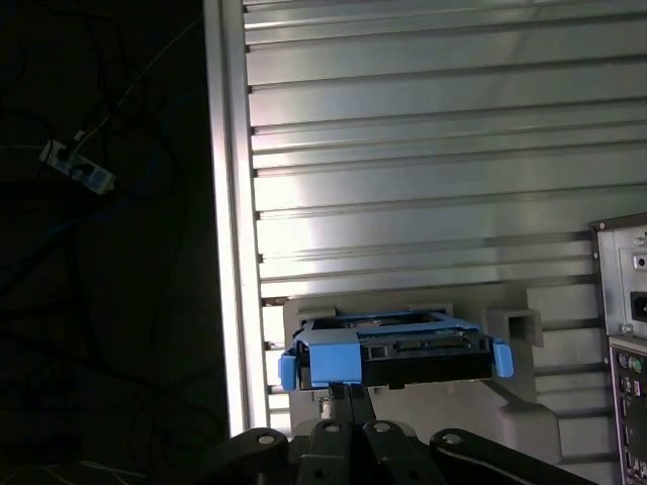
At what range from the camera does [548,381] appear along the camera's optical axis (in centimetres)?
35.5

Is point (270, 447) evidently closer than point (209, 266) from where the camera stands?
Yes

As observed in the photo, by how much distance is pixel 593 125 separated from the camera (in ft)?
1.196

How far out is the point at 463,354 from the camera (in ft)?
0.676

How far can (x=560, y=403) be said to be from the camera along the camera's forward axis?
13.94 inches

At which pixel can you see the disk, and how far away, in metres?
[404, 349], 0.208 metres

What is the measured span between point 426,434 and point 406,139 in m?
0.265

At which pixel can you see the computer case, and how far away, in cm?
[627,333], 33.7 cm

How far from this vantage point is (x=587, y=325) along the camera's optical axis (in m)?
0.357

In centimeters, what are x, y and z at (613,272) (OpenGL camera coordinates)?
(25.3, -2.1, -34.5)

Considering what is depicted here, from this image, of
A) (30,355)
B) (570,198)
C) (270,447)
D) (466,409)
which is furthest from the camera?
(30,355)

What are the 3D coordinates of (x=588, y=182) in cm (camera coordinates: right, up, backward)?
(24.3, 6.0, -36.2)

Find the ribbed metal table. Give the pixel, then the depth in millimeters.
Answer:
(404, 131), 369 millimeters

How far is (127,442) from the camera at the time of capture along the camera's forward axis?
1.192 meters

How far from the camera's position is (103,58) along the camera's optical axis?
123.8 centimetres

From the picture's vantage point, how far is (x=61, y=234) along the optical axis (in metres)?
1.097

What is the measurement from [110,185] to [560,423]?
1263 millimetres

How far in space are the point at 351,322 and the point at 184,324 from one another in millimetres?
1013

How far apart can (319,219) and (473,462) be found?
282 mm

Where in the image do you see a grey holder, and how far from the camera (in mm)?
(517, 325), 338 mm
